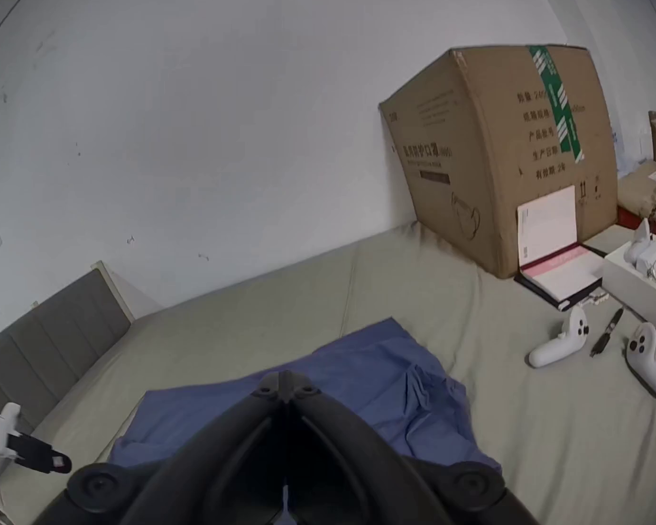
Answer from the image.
Q1. What's the distance from my viewpoint to point (x=342, y=170)? In cm, please. Round it.
A1. 104cm

Q2. Please report the distance between the lens and point (x=156, y=76). In cm, please. Round it.
A2. 82cm

Q3. Measure the straight-line distance from point (x=476, y=188) to point (x=435, y=424). In cm, please. Round it.
A3. 49cm

Q4. Distance of point (x=451, y=359) from the lens? In cm, please. Round it.
A4. 41cm

